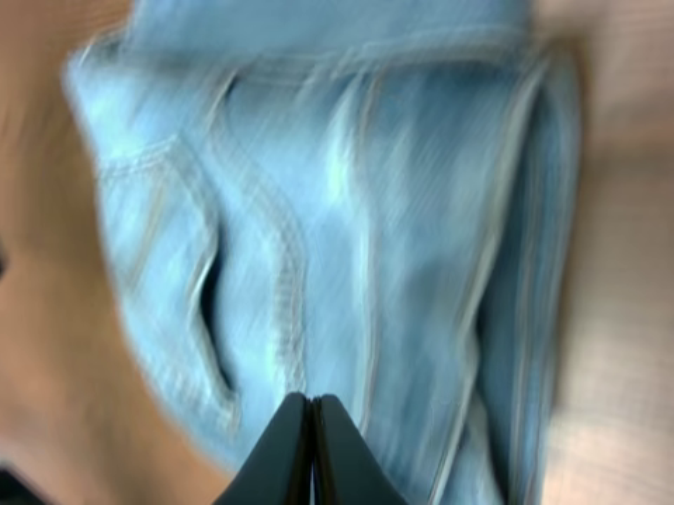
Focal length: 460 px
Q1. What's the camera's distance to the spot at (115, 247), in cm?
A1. I'd estimate 28.7 cm.

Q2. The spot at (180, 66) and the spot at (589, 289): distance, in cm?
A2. approx 20.4 cm

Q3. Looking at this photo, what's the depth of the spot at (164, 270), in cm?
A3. Roughly 26.5 cm.

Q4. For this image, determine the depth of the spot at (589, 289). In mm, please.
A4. Looks like 163 mm.

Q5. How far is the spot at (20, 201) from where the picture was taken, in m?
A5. The camera is 0.368 m from the spot at (20, 201).

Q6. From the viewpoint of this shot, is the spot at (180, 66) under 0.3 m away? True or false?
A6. true

